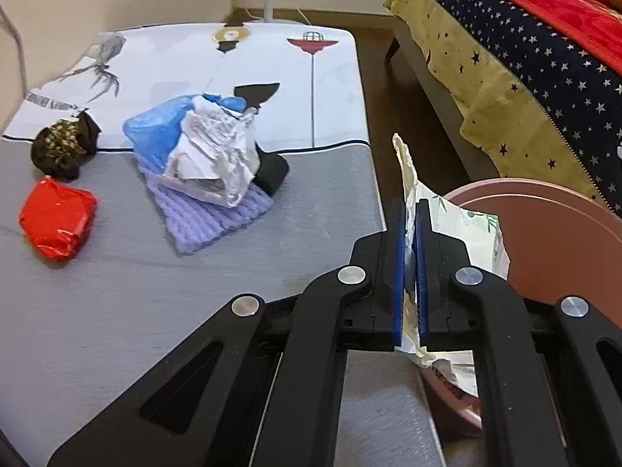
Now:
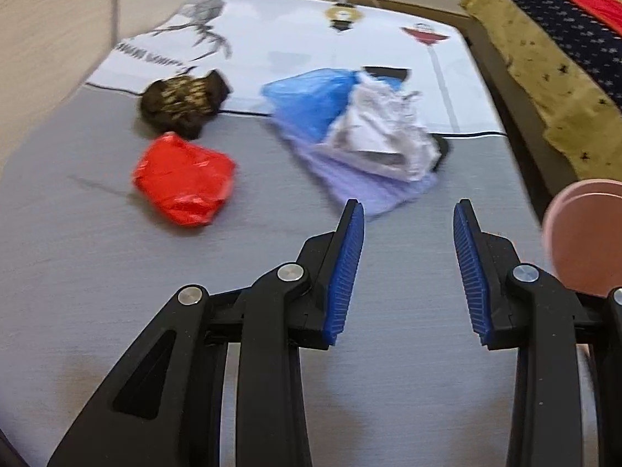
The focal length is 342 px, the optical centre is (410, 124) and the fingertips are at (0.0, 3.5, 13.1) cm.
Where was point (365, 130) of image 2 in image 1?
[191, 157]
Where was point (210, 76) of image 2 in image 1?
[81, 118]
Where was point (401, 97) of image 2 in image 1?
[234, 117]
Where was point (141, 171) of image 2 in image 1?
[23, 213]
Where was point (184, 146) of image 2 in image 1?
[56, 187]
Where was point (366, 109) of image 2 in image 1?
[195, 135]
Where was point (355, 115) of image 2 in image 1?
[185, 142]
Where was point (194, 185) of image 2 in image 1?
[57, 222]
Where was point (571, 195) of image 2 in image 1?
[463, 199]
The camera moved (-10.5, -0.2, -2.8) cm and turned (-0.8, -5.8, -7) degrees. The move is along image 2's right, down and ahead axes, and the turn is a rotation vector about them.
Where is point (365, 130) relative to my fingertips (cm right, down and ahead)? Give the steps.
Same point in image 1: (191, 157)
Lens distortion: too large to triangulate
Depth ≈ 25.2 cm
Right of the camera = (x − centre x) × depth ÷ focal length = (365 − 410) × 25.2 ÷ 342 = -3.3 cm
Down from the camera = (y − centre y) × depth ÷ focal length = (130 − 124) × 25.2 ÷ 342 = 0.4 cm
Offset = (right, down, depth) − fingertips = (-3.3, 0.4, 25.2) − (0.0, 3.5, 13.1) = (-3.3, -3.1, 12.1) cm
Would closing now pinch that exact spot? no
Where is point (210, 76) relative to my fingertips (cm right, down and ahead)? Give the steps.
Same point in image 1: (81, 118)
Lens distortion: too large to triangulate
Depth ≈ 26.2 cm
Right of the camera ≈ -17.6 cm
Down from the camera ≈ -4.3 cm
Offset = (right, down, depth) − fingertips = (-17.6, -4.3, 26.2) − (0.0, 3.5, 13.1) = (-17.6, -7.8, 13.1) cm
Would closing now pinch that exact spot? no
